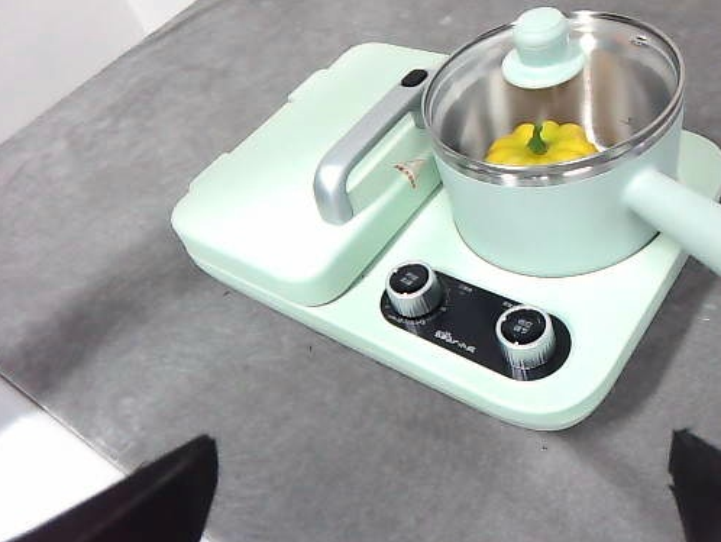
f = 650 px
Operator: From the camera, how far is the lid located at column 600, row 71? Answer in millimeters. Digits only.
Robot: 412
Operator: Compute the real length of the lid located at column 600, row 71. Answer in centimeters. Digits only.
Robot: 15.5
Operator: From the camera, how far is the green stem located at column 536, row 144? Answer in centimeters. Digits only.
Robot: 41.9
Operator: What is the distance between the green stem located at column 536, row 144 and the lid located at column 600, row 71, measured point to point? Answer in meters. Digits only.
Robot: 0.059
